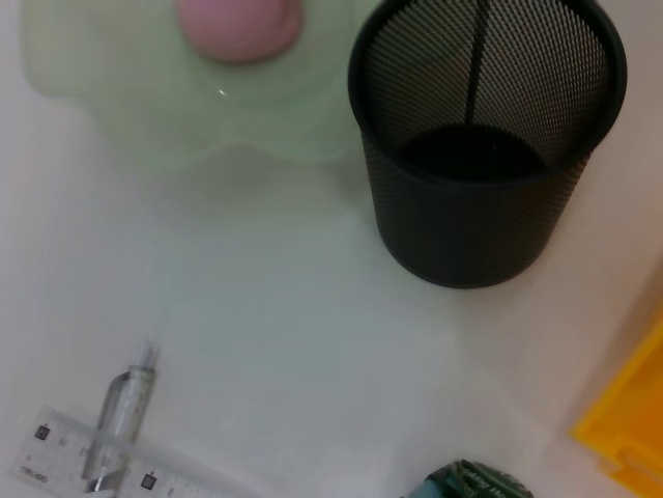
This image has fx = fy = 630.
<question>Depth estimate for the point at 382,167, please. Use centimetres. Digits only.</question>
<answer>20.4</answer>
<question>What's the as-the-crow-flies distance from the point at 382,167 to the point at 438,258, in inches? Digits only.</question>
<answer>2.3</answer>
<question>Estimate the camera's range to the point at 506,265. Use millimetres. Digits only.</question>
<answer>254</answer>
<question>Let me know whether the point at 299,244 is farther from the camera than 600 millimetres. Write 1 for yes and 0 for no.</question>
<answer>0</answer>
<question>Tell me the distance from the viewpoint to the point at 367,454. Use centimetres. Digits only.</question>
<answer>25.3</answer>
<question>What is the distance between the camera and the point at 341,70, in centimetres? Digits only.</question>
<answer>32.3</answer>
